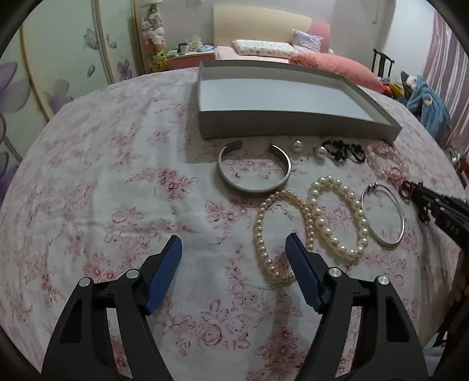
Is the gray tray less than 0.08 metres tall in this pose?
Yes
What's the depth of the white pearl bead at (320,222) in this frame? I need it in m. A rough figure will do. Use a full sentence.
The camera is 0.13 metres from the white pearl bead at (320,222).
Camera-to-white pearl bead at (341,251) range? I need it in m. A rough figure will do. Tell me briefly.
0.12 metres, roughly.
